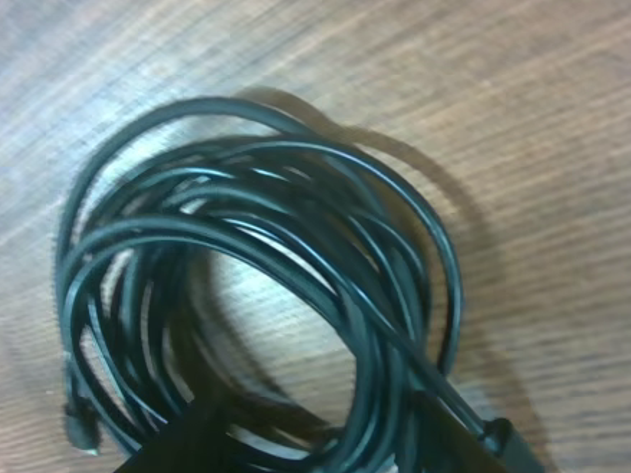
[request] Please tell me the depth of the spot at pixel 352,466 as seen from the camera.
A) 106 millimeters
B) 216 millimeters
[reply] A
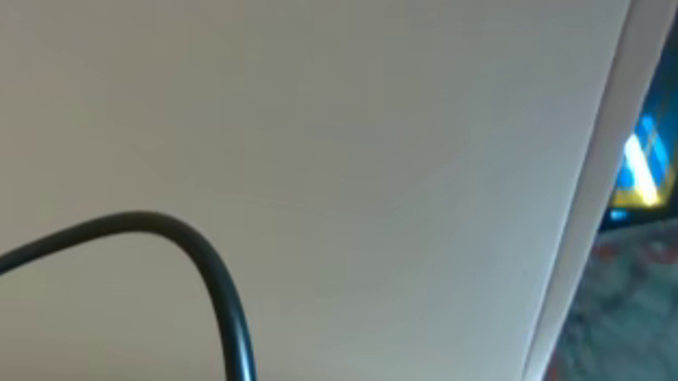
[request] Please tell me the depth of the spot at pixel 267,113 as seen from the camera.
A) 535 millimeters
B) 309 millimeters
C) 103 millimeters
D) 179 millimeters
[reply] A
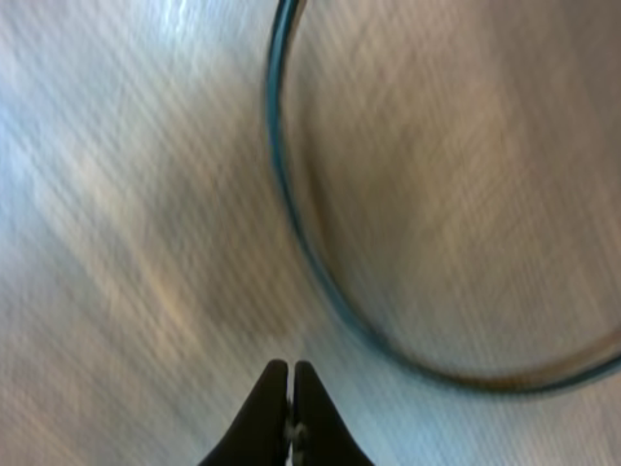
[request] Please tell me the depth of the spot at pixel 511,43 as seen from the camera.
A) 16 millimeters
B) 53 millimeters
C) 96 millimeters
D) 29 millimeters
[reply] C
